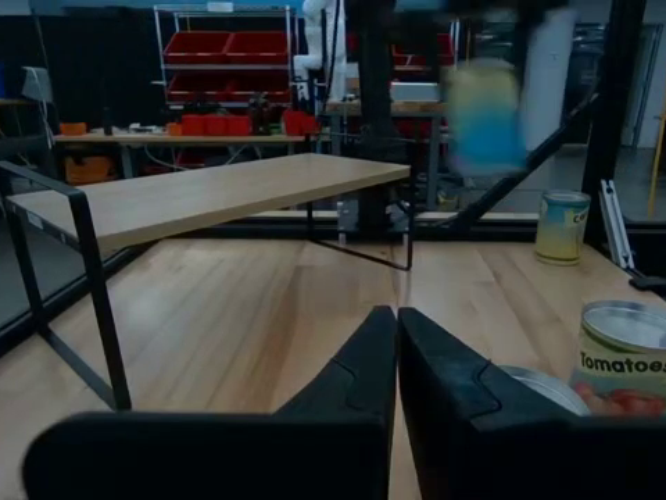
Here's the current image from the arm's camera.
Q1. From this vantage point, how far off is the round can seen at 634,339, in mm? Digits only.
A1. 294

Q2. What lateral offset separates the round can seen at 634,339 from the gripper's fingertips, in mm? Digits only. Positive means left.
A2. -169

Q3. From the wrist camera's point of view, how high or low is the round can seen at 634,339 relative to the gripper's aim, in mm? Digits only. Positive means up.
A3. -97

